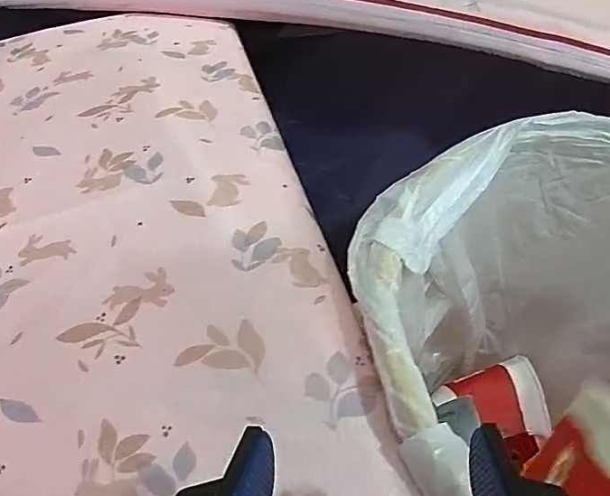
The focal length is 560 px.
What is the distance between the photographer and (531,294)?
0.367m

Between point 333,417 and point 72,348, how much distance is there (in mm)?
106

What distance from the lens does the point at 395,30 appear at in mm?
370

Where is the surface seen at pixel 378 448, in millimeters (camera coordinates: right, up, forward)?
(24, -68, 179)

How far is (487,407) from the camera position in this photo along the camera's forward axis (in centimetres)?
38.0

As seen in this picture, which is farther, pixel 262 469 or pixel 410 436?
pixel 410 436

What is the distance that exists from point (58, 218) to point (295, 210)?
0.380 feet

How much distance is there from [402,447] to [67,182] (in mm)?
207

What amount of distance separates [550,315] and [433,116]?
0.957ft

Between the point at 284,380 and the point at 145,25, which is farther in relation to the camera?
the point at 145,25

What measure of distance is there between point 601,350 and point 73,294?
13.72 inches

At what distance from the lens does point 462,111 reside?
0.578 m

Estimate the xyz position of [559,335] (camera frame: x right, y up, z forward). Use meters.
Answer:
(0.189, -0.064, 0.380)

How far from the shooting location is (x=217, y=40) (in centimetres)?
37.3

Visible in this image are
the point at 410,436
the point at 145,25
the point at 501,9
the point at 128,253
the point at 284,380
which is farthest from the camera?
the point at 145,25

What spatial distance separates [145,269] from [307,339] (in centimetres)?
7.7

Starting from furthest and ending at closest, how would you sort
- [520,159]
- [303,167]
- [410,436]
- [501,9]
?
[303,167] → [501,9] → [520,159] → [410,436]

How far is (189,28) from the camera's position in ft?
1.258

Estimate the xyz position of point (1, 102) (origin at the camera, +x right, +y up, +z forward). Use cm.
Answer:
(-20.1, 9.8, 32.0)

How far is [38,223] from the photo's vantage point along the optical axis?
24.9cm

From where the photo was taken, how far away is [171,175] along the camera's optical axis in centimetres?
26.8

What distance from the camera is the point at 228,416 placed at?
0.616ft

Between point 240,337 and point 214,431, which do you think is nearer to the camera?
point 214,431
